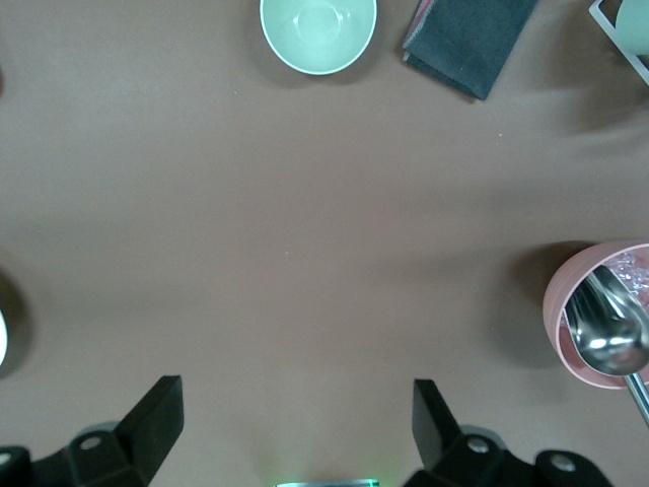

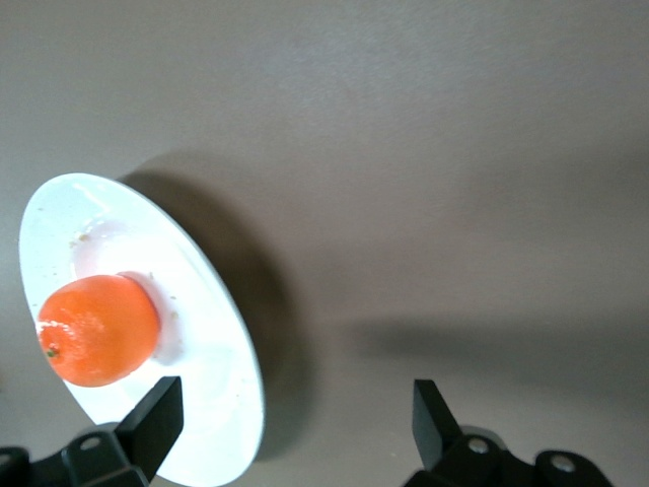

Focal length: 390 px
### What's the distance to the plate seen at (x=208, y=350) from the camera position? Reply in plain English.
Estimated at 25.8 centimeters.

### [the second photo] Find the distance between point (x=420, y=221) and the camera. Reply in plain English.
17.0 centimeters, roughly.

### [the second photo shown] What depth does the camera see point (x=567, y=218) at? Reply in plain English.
I'd estimate 14.4 centimeters.

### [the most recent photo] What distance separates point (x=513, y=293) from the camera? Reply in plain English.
About 16.1 centimeters from the camera.

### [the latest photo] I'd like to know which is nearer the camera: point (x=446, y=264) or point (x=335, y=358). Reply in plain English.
Going with point (x=446, y=264).

